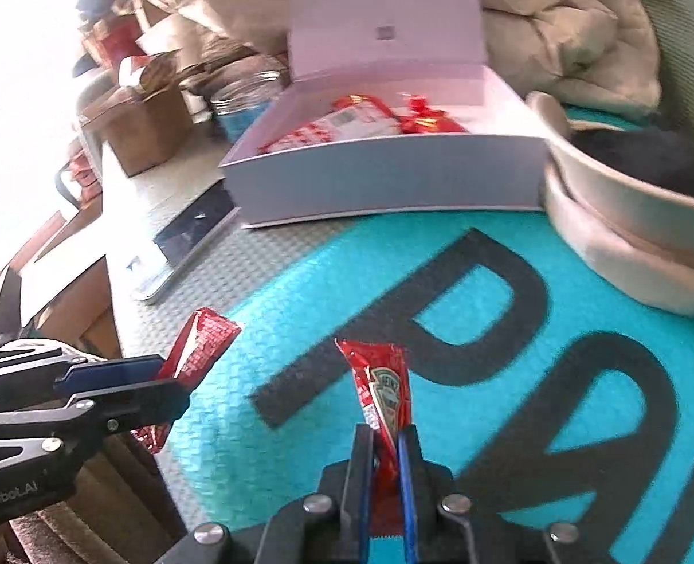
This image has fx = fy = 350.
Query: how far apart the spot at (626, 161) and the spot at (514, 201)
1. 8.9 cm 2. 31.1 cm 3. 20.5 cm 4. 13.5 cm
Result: 1
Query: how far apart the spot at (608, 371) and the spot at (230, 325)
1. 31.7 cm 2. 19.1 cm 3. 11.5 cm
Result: 2
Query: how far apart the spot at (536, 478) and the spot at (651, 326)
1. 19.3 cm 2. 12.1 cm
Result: 2
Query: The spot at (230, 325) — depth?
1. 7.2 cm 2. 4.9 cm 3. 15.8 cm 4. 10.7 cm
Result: 3
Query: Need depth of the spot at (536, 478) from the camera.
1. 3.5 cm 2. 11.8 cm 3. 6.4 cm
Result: 2
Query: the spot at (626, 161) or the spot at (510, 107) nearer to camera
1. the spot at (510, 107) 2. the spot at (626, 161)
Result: 2
